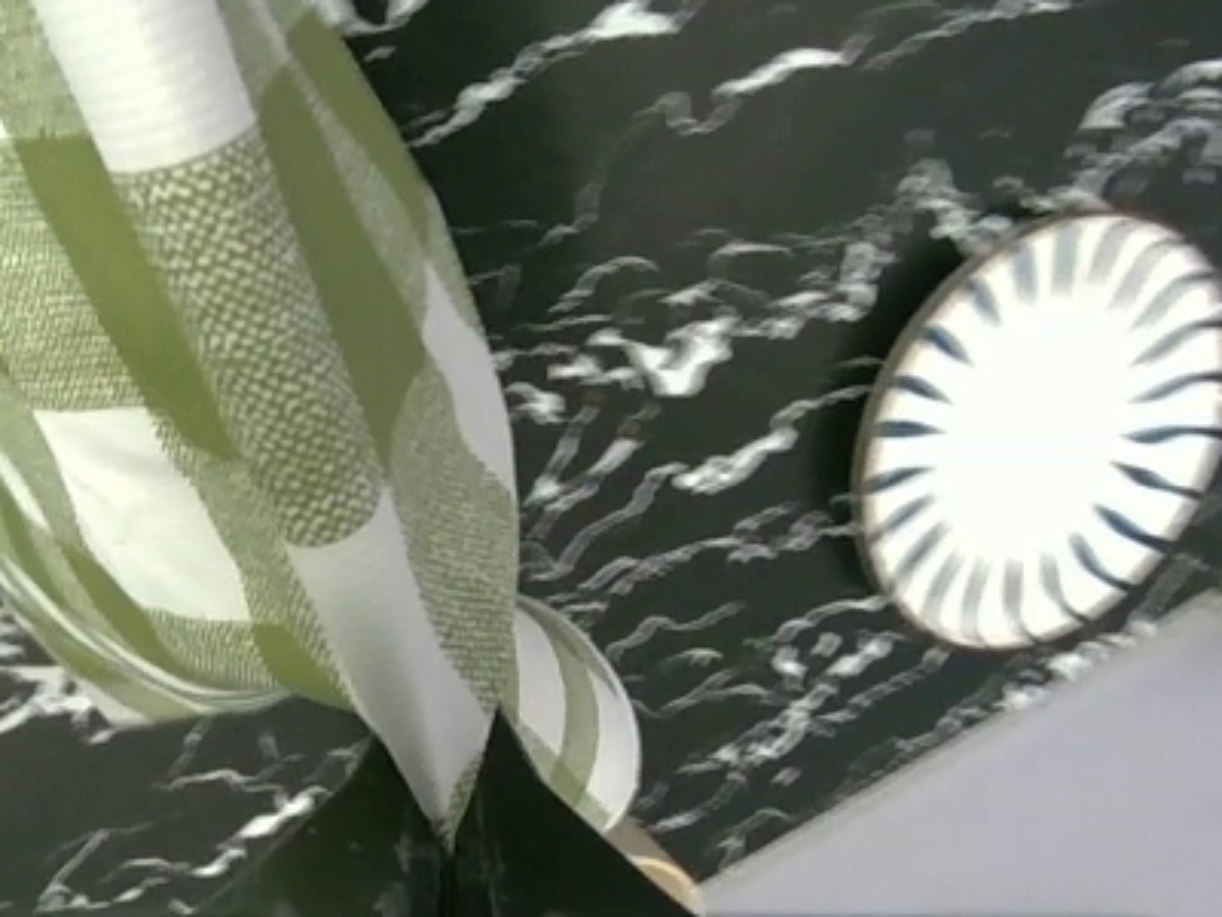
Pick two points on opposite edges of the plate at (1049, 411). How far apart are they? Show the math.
Actual size ≈ 20.2 cm
Edges: (917, 623), (1176, 234)
Apparent size = √((1176 - 917)² + (623 - 234)²) = 467 px
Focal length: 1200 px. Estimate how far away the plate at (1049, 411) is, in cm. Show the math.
Depth = focal length × actual size / apparent size = 1200 × 20.2 / 467 = 51.9 cm
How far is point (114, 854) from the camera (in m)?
0.462
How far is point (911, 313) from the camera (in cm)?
50.2
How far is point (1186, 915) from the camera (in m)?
0.551
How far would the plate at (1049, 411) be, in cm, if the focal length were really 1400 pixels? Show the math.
Depth = focal length × actual size / apparent size = 1400 × 20.2 / 467 = 60.6 cm
